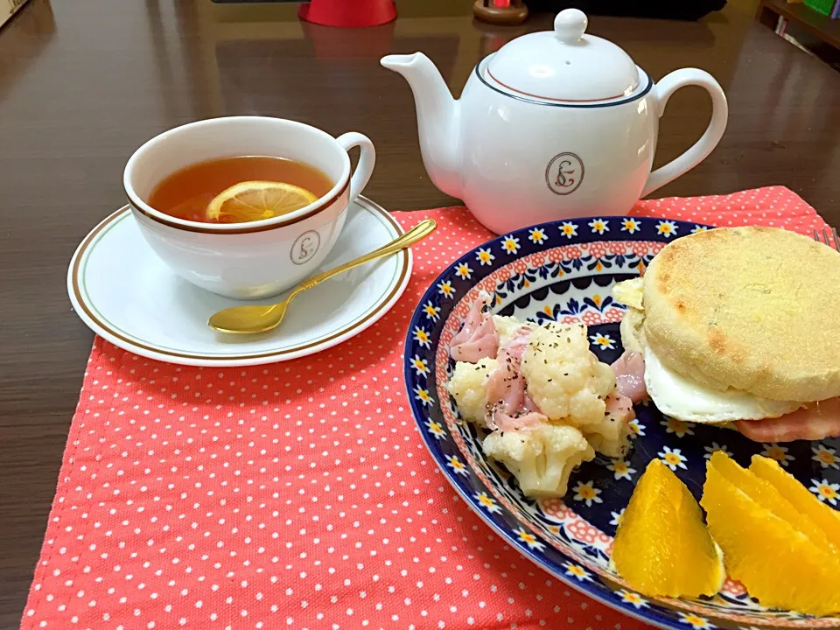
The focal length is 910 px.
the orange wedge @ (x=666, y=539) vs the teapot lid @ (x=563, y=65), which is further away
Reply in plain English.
The teapot lid is deeper.

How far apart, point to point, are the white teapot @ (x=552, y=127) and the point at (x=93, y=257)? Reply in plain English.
My estimate is 9.3 inches.

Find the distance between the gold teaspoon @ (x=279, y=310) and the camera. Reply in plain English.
It's 16.8 inches away.

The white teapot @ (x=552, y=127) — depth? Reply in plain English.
Roughly 17.8 inches from the viewpoint.

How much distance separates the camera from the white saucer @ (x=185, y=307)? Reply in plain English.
Around 17.1 inches.

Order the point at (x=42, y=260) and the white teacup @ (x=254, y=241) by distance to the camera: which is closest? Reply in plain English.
The white teacup @ (x=254, y=241) is nearer the lens.

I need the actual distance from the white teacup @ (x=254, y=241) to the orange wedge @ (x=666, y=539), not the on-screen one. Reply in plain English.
I get 8.3 inches.

